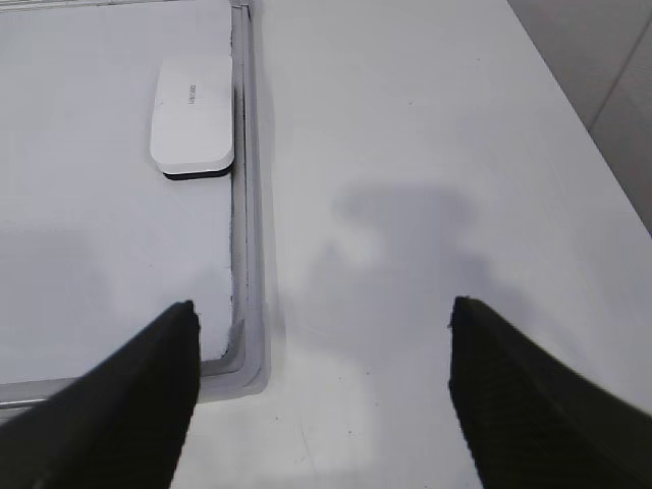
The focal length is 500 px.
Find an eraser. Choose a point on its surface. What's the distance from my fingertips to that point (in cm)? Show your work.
Where the fingertips would meet: at (323, 330), depth ≈ 12.1 cm
Eraser: at (195, 114), depth ≈ 39.5 cm
Forward = object depth - fingertip depth = 39.5 - 12.1 = 27.4 cm
Right of the fingertips ≈ -10.4 cm
Down from the fingertips ≈ -11.3 cm
Total distance = √(forward² + right² + down²) = √(27.4² + (-10.4)² + (-11.3)²) = 31.4 cm
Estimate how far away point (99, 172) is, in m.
0.400
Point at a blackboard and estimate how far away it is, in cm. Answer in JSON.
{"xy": [250, 351], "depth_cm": 30.3}
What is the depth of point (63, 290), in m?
0.336
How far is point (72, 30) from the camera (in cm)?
52.4
